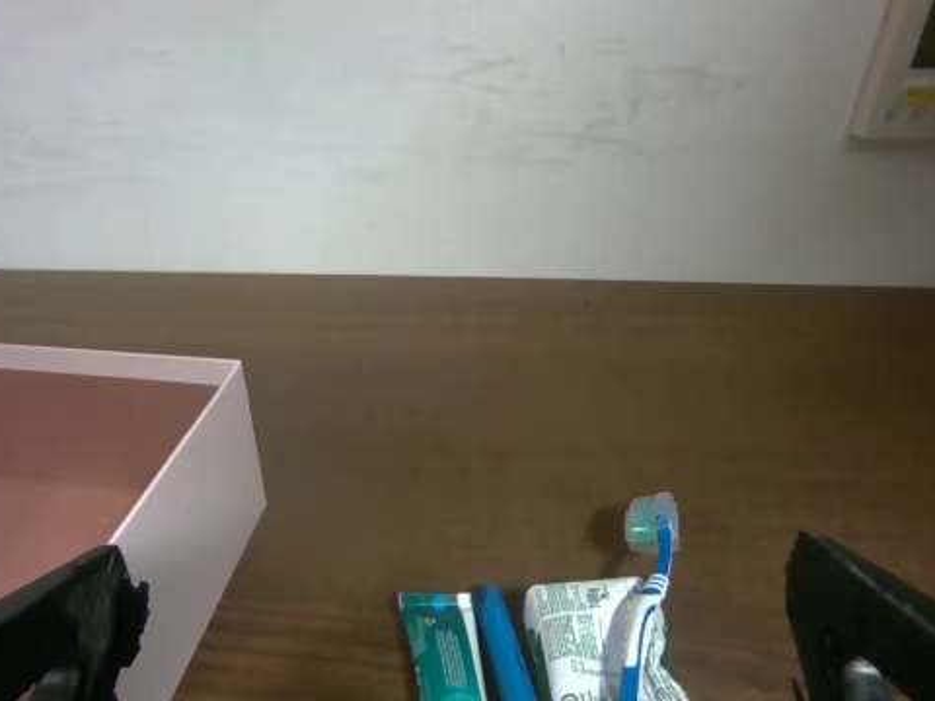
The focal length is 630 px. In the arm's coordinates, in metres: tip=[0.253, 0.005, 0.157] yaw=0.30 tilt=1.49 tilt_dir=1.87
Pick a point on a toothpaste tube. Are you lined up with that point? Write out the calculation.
Toothpaste tube: pixel (437, 614)
Spot straight below the gripper: below the image
Error right in the image: about 0.001 m
Error up in the image: about 0.119 m
Image right, in the arm's axes = (cos(yaw), sin(yaw)) = (cos(0.30), sin(0.30)) = (0.955, 0.296)
Image up, in the arm's axes = (-sin(yaw), cos(yaw)) = (-0.296, 0.955)
Move = error right * image right + error up * image up = 0.001 * (0.955, 0.296) + 0.119 * (-0.296, 0.955) = (-0.034, 0.114) m
Goal = tip + move = (0.253, 0.005) + (-0.034, 0.114) = (0.219, 0.119) m
Distance to move = sqrt((-0.034)^2 + 0.114^2) = 0.119 m
Lined up (within 0.02 m)? 0.119 >= 0.02, so no
